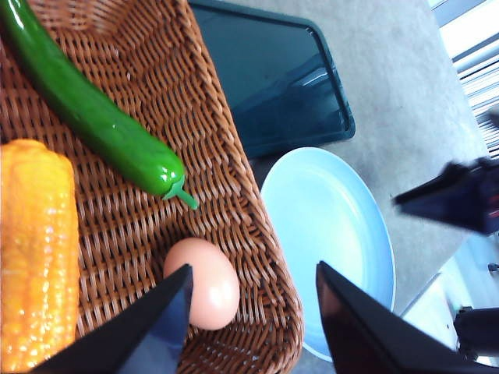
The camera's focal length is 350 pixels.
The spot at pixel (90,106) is 38 mm above the table.
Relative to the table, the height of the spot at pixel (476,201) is 127 mm.
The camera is 243 mm above the table.
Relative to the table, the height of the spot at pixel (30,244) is 59 mm.
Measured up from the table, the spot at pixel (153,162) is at 46 mm.
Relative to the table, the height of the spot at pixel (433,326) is 0 mm.
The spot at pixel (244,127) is 0 mm above the table.
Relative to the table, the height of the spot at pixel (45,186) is 61 mm.
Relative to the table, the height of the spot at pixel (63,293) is 56 mm.
